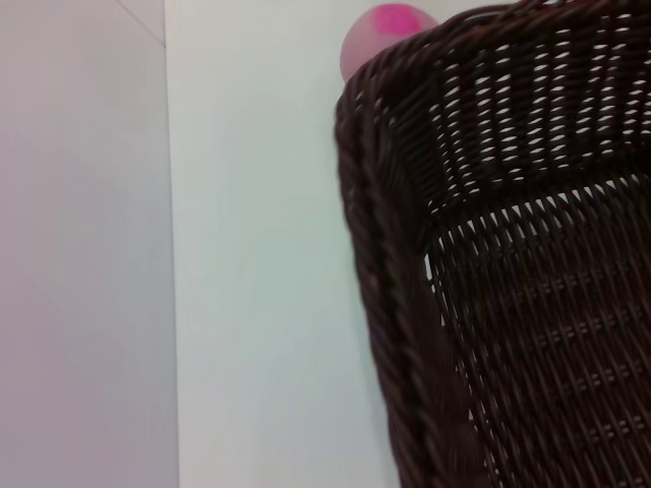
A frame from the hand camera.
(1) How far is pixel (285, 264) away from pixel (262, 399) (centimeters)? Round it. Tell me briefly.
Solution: The direct distance between pixel (285, 264) and pixel (262, 399) works out to 10 centimeters.
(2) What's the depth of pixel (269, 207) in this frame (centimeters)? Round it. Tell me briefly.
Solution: Seen from the camera, pixel (269, 207) lies at a depth of 50 centimeters.
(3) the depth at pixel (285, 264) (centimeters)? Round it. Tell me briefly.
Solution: In this image, the depth of pixel (285, 264) is roughly 47 centimeters.
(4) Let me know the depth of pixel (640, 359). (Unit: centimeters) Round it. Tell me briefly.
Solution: Pixel (640, 359) sits 36 centimeters from the camera.
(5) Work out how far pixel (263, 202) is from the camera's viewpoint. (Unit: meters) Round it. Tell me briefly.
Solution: The distance between the lens and pixel (263, 202) is 0.50 meters.
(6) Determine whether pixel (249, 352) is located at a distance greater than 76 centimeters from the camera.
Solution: no
